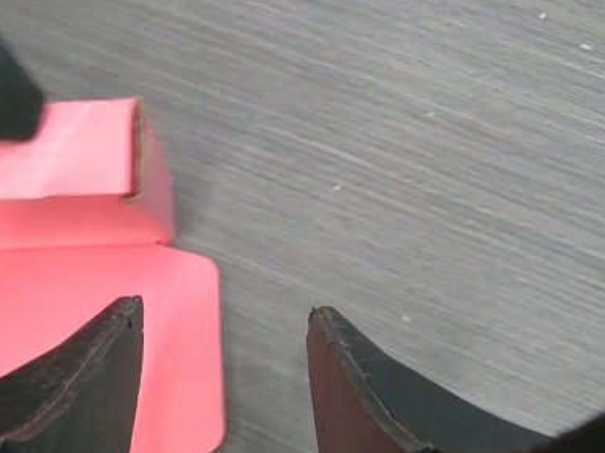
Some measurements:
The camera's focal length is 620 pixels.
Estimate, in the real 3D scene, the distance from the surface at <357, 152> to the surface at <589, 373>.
11.0 centimeters

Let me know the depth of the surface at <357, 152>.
23.7 centimeters

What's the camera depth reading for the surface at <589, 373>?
21.7 centimeters

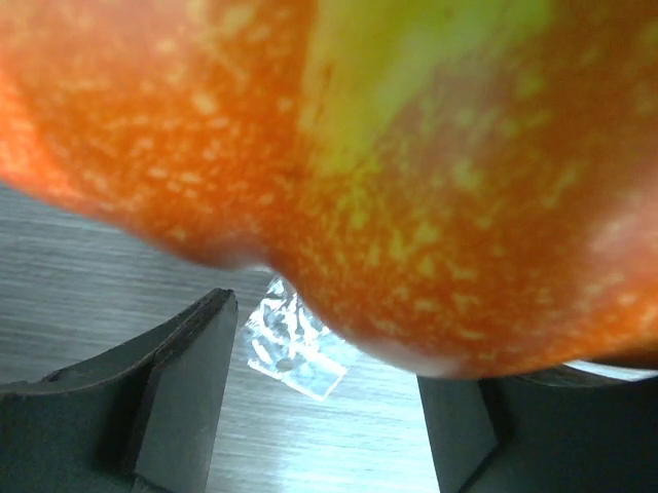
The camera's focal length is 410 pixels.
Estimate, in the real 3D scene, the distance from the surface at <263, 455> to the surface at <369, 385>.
6.9 centimeters

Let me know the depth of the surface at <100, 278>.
17.0 centimeters

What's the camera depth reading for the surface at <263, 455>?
20.3 centimeters

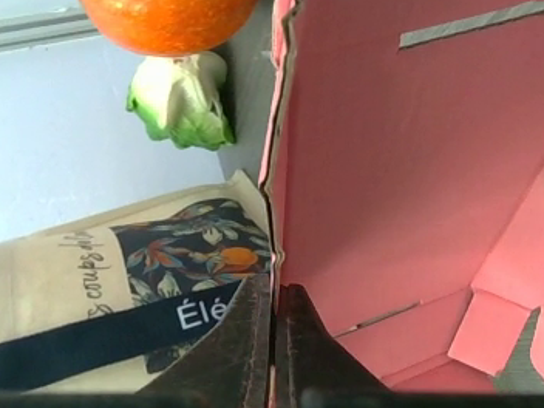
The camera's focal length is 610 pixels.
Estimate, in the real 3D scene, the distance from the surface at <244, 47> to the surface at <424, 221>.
38.8 centimeters

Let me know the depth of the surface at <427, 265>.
19.8 centimeters

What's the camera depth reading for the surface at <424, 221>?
17.8 centimeters

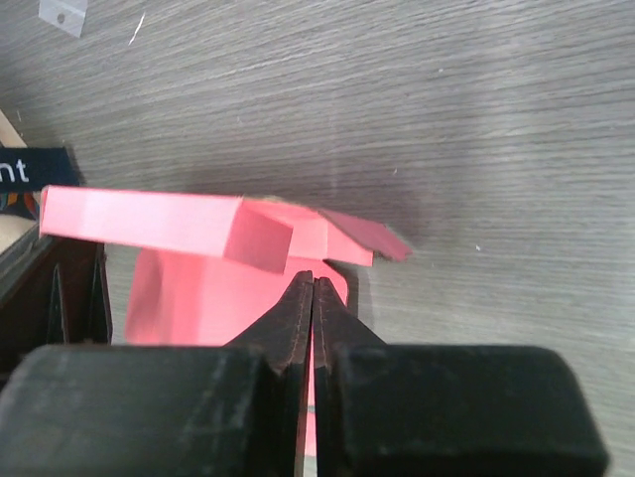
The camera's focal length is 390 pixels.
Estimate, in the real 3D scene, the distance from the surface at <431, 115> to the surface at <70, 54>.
29.7 centimeters

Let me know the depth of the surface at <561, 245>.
16.0 centimeters

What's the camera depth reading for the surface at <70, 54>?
30.9 centimeters

